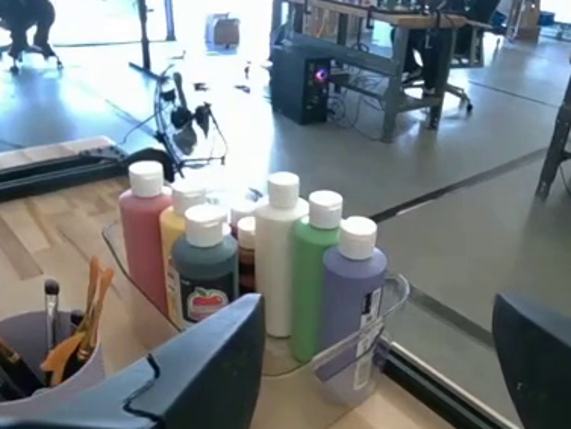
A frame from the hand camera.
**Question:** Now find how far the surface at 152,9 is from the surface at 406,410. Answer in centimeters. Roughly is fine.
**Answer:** 500

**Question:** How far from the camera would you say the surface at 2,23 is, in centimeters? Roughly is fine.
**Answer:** 421

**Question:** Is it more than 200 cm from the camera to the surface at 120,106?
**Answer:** yes

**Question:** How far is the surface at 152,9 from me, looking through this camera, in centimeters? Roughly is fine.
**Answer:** 478

